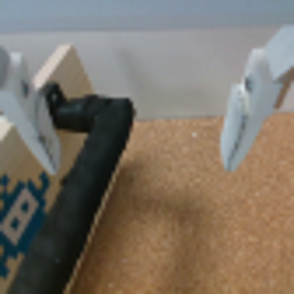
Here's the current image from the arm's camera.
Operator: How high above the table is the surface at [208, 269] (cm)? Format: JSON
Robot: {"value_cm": 0.0}
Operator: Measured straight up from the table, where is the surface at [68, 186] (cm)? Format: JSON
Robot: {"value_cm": 16.3}
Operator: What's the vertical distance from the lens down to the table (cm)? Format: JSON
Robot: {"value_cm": 33.0}
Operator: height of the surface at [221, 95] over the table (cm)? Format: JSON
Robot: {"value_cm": 2.9}
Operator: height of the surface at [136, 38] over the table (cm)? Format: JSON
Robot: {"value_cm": 12.6}
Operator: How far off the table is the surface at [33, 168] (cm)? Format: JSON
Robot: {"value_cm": 13.7}
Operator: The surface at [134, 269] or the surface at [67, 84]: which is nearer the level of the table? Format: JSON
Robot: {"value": "surface at [134, 269]"}
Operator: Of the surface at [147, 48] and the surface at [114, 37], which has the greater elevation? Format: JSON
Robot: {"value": "surface at [114, 37]"}
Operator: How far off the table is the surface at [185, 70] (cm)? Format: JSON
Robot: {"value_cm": 7.3}
